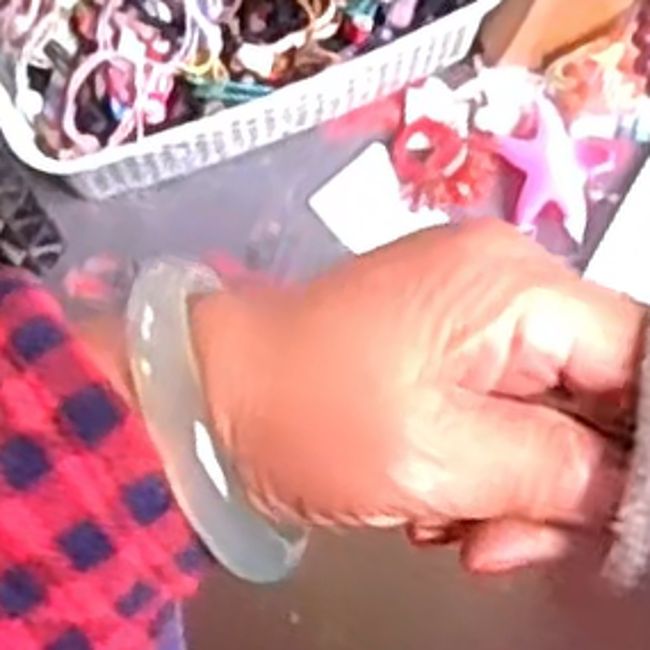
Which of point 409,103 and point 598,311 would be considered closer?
point 598,311

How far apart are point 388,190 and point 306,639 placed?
489 mm

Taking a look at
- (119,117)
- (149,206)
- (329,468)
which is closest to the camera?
(329,468)

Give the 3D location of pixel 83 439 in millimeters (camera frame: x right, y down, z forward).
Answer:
(-48, 23, 281)

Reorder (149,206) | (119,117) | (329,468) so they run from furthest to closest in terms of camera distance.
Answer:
(149,206)
(119,117)
(329,468)

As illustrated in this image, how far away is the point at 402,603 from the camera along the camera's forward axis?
117.3 centimetres

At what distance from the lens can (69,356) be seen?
0.940 ft

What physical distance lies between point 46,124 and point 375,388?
1.804 feet

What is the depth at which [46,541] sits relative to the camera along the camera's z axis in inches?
10.95

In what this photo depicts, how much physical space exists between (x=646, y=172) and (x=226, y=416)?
0.625 metres

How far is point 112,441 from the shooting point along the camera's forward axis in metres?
0.280

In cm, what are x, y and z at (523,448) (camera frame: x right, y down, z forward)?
(4.0, 2.5, 28.0)

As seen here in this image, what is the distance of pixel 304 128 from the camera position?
0.866 meters

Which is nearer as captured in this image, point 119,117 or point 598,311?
point 598,311

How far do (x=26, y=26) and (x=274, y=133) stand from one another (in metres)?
0.153

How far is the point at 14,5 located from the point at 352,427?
22.83 inches

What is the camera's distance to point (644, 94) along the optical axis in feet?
2.785

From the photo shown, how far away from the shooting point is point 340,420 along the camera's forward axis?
0.904 feet

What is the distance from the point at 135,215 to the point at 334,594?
1.500 feet

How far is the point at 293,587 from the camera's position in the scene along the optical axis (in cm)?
119.0

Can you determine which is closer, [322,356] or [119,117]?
[322,356]

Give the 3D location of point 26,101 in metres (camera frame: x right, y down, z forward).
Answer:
(-0.163, -0.121, 0.782)

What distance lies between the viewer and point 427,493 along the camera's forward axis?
0.271 m
